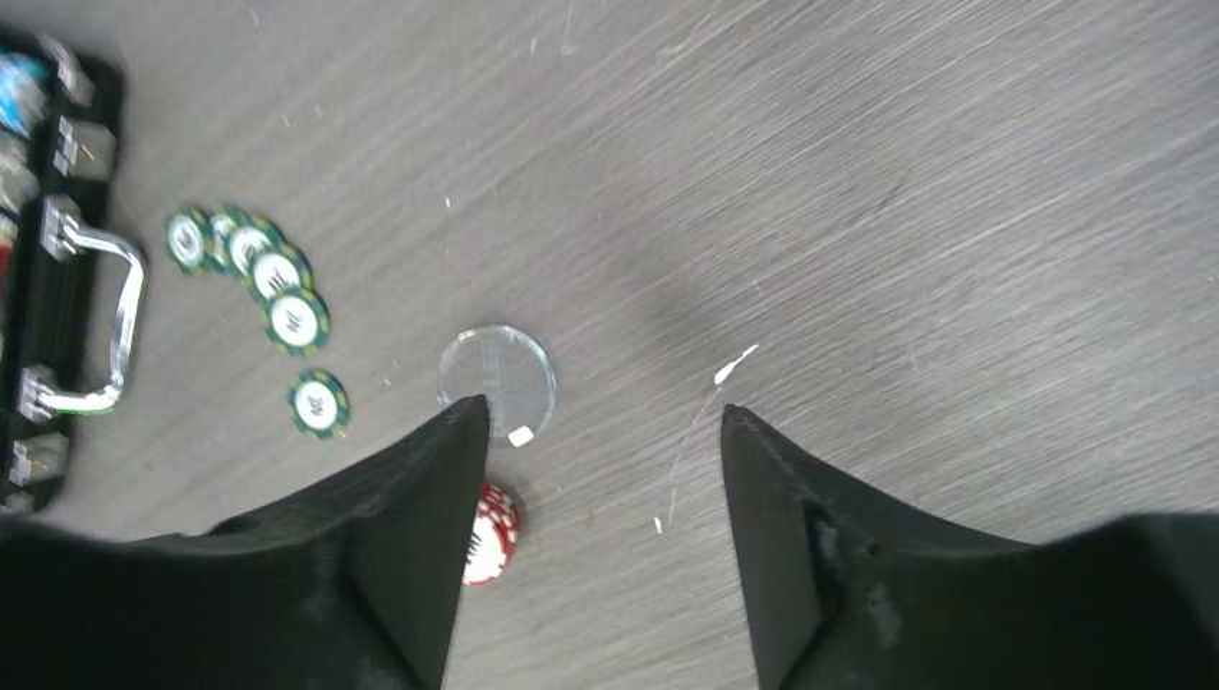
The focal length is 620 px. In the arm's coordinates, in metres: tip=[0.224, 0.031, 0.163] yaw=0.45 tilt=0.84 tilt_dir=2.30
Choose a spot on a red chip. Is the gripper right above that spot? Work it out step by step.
Red chip: pixel (496, 521)
Where the gripper would land: (702, 355)
Gap right in the picture ~ -0.097 m
Gap up in the picture ~ -0.083 m
Picture right, in the arm's axes = (cos(yaw), sin(yaw)) = (cos(0.45), sin(0.45)) = (0.900, 0.435)
Picture up, in the arm's axes = (-sin(yaw), cos(yaw)) = (-0.435, 0.900)
Move = gap right * picture right + gap up * picture up = -0.097 * (0.900, 0.435) + (-0.083) * (-0.435, 0.900) = (-0.051, -0.117) m
New position = tip + move = (0.224, 0.031) + (-0.051, -0.117) = (0.173, -0.086) m
Distance to move = sqrt((-0.051)**2 + (-0.117)**2) = 0.128 m
Lined up (within 0.02 m)? 0.128 >= 0.02, so no
